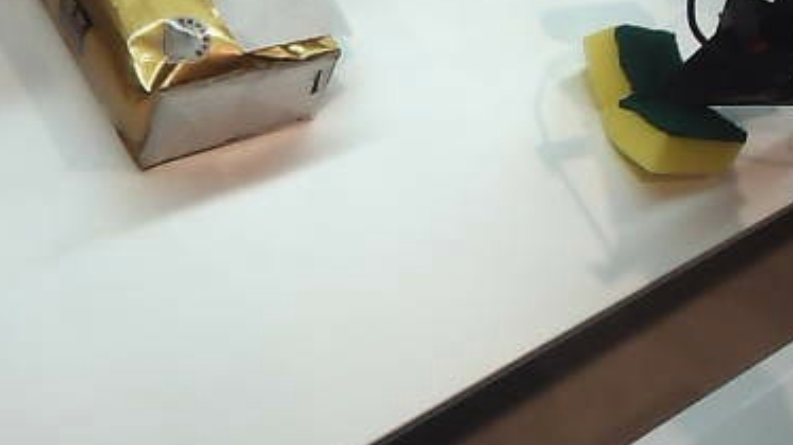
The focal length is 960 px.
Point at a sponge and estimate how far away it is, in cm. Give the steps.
Location: (664, 136)
Opposite edges: (600, 31), (705, 173)
Size in pixels = √((705 − 600)² + (173 − 31)²) = 177 px
True size ≈ 10.4 cm
Distance = focal length × true size / size in pixels = 960 × 10.4 / 177 = 56.4 cm
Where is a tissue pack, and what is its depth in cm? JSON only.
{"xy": [166, 64], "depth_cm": 42.0}
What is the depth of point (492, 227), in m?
0.510
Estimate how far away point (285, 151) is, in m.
0.489
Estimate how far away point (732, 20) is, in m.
0.517
